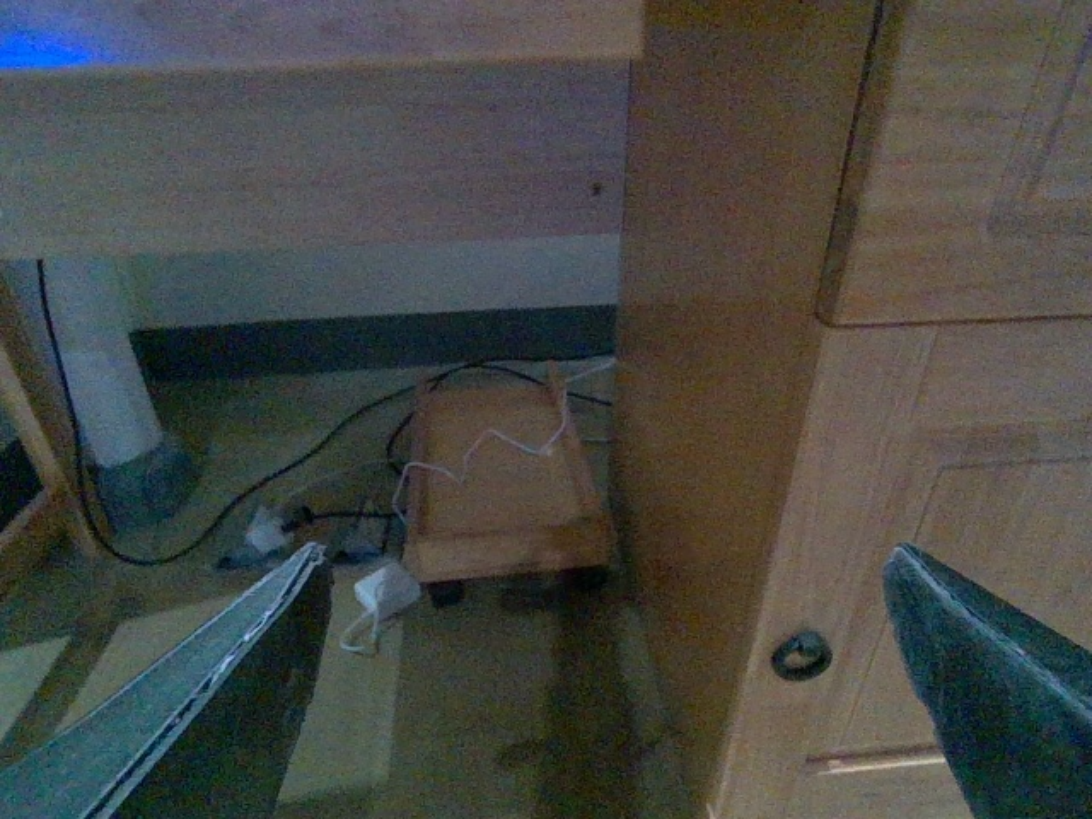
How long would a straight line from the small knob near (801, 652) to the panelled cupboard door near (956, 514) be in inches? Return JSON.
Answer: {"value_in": 5.5}
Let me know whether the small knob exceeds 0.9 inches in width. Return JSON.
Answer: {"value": true}
